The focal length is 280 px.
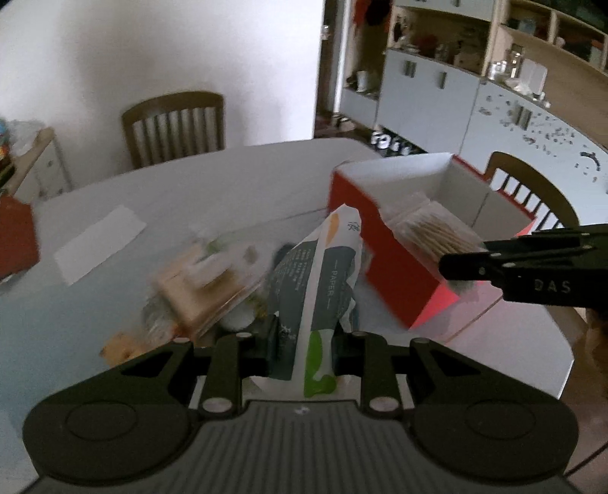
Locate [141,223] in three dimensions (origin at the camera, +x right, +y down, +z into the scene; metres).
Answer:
(-0.273, -0.050, 0.427)

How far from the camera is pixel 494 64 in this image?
135.1 cm

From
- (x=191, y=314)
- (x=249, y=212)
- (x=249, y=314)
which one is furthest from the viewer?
(x=249, y=212)

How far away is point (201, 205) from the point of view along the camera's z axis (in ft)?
1.541

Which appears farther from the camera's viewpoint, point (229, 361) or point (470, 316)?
point (470, 316)

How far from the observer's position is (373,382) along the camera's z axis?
6.9 centimetres

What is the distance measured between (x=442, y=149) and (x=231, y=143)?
1.662 meters

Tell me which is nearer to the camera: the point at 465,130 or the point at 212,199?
the point at 212,199

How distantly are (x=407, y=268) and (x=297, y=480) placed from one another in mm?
291

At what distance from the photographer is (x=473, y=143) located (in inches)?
67.78

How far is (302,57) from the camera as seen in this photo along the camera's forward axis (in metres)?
1.165

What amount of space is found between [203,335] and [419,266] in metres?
0.246

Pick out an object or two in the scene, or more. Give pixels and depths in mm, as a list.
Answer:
- small orange toy (118,348): 228 mm
- tan wrapped block (201,285): 302 mm
- white paper sheet (99,243): 388 mm
- worktop (227,179): 533 mm

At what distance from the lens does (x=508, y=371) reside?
0.273 metres

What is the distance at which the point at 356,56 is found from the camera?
8.301 feet

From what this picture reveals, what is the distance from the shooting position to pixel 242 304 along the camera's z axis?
1.073ft

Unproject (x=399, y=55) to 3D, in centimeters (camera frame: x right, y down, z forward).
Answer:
(85.2, -172.2, 193.9)

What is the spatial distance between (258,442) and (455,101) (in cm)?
234.6
